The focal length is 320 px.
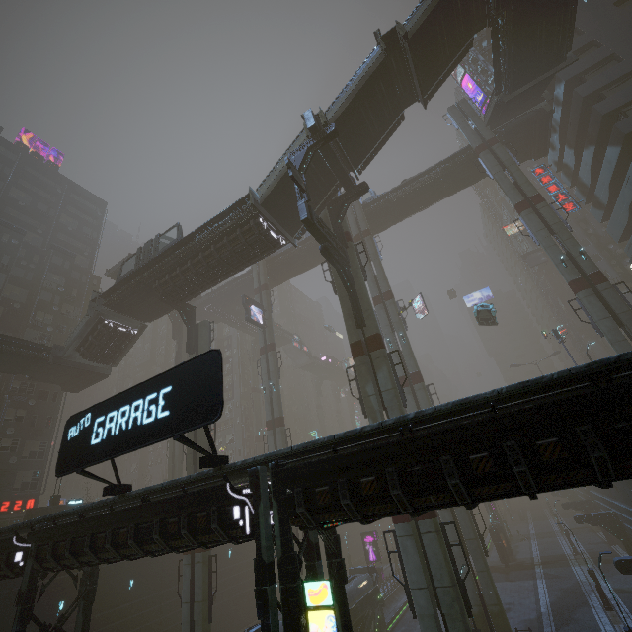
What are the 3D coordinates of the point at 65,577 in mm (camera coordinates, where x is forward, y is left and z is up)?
(24453, 19371, -20212)

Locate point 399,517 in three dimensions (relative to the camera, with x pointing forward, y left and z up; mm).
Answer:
(15805, -4173, -10100)

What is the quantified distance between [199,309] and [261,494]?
4609cm

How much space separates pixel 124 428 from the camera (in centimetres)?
970

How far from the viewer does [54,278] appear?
41.9m

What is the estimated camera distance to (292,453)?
366 inches

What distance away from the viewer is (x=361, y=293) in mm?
21797

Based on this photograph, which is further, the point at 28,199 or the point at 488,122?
the point at 28,199

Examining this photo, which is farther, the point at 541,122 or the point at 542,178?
the point at 542,178

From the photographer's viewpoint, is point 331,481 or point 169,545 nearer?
point 331,481

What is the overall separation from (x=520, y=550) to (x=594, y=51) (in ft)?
195

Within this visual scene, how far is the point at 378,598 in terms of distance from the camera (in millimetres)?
28281

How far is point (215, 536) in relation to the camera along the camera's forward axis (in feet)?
32.2

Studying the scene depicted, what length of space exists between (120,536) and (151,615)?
26361 millimetres

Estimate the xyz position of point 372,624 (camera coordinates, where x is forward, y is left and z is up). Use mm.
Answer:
(26781, -4812, -26154)

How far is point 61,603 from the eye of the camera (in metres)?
23.7

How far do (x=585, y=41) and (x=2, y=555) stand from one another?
5829 centimetres

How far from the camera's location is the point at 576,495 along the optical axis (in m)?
54.2

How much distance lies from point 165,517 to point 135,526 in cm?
135

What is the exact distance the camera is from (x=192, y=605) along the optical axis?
2005cm

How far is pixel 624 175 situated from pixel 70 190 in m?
72.3

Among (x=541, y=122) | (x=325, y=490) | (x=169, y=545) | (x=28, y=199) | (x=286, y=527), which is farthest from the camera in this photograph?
(x=28, y=199)

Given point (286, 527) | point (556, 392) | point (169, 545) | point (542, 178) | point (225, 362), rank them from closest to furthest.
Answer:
point (556, 392)
point (286, 527)
point (169, 545)
point (542, 178)
point (225, 362)
